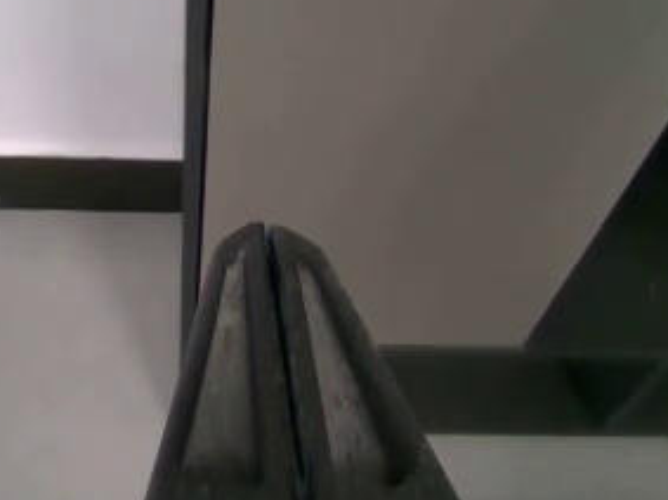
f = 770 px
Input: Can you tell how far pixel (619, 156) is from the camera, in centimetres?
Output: 36.0
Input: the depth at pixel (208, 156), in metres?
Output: 0.318
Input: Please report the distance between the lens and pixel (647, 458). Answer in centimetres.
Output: 57.5
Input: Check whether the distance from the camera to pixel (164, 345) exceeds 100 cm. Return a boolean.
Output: false
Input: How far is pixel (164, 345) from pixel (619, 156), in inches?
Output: 13.1
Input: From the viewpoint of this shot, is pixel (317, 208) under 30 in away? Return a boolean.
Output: true
